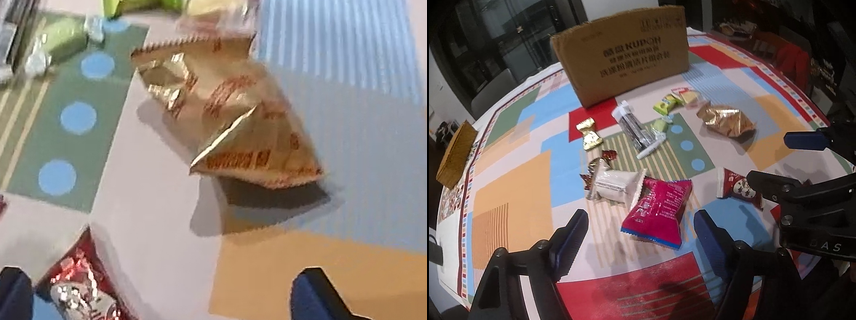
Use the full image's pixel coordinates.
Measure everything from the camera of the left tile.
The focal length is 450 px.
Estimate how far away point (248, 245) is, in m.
0.180
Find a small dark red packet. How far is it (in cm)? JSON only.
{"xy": [105, 313], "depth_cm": 14.8}
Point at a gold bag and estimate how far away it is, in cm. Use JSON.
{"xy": [228, 109], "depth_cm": 16.7}
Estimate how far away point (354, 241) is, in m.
0.182
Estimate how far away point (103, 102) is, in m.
0.211
